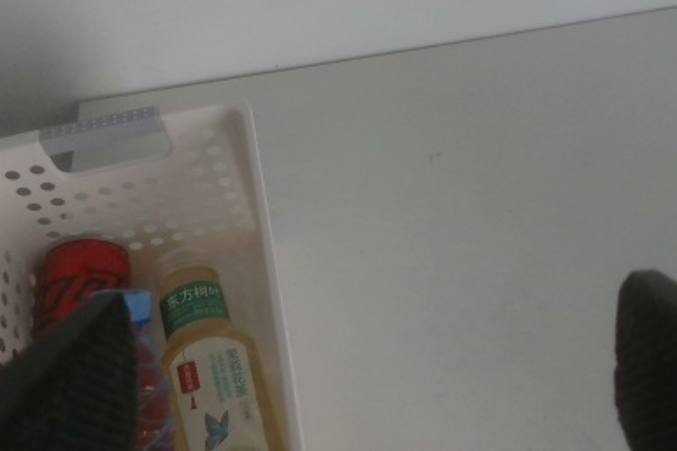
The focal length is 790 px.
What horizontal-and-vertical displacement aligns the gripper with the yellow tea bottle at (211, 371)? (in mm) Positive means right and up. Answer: (-88, -222)
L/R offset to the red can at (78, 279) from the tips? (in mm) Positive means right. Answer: -182
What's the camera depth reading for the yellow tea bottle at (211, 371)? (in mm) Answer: 454
